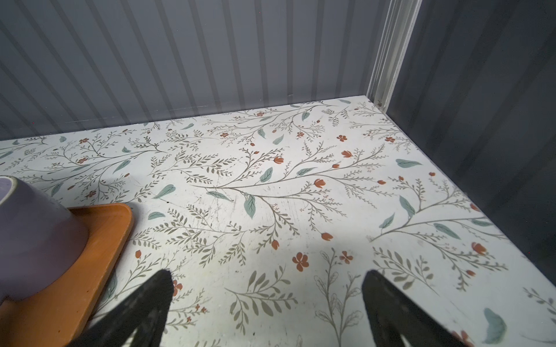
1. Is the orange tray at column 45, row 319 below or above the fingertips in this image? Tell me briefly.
In the image, the orange tray at column 45, row 319 is below the fingertips.
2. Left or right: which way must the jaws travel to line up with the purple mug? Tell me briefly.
Left, judging by the image.
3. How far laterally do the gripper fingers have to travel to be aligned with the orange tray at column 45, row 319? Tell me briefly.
203 mm left.
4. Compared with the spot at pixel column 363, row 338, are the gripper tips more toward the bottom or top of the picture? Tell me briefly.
The gripper tips are nearer the top of the picture than the spot at pixel column 363, row 338.
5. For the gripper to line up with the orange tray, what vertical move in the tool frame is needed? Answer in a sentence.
Shift 109 mm down to line up.
